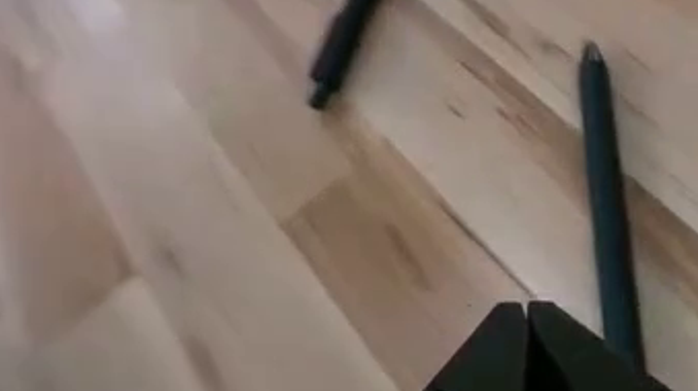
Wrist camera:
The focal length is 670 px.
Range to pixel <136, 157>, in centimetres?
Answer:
25.2 cm
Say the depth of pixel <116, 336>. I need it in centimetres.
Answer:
21.6 cm
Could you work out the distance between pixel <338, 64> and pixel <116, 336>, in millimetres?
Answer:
112 mm
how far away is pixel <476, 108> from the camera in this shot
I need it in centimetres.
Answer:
21.1 cm
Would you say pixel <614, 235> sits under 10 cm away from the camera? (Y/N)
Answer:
N
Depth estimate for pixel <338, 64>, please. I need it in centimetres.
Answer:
23.6 cm
